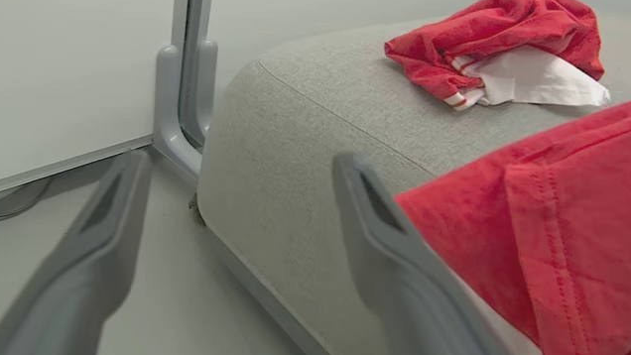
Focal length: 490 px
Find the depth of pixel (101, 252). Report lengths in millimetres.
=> About 78 mm
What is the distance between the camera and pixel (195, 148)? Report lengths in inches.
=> About 33.7 in
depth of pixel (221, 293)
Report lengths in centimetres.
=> About 67.9 cm
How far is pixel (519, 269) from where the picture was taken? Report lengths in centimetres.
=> About 22.2 cm
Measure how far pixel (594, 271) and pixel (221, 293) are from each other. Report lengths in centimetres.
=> About 54.5 cm
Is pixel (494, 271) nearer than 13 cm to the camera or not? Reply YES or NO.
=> NO
